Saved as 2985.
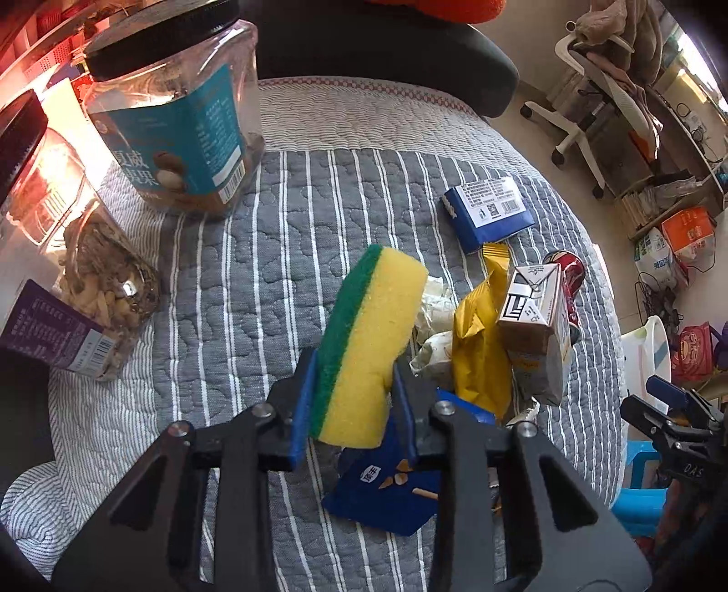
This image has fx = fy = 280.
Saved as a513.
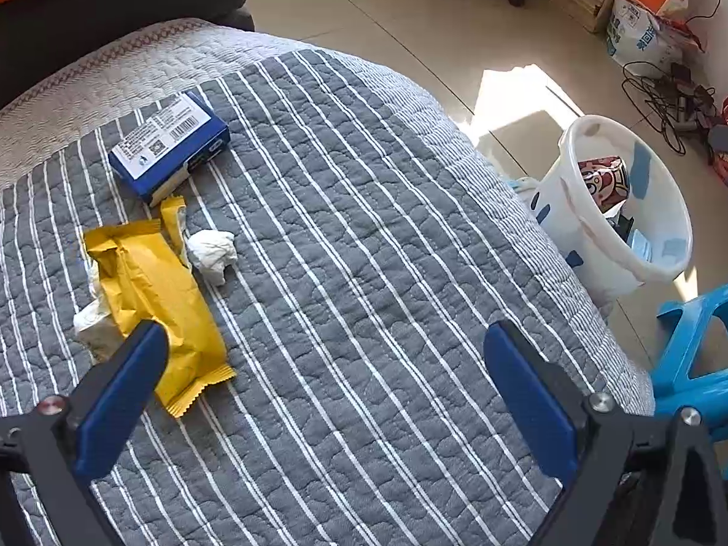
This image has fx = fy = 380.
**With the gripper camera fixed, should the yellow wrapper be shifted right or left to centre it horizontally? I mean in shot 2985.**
left

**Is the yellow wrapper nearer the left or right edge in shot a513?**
left

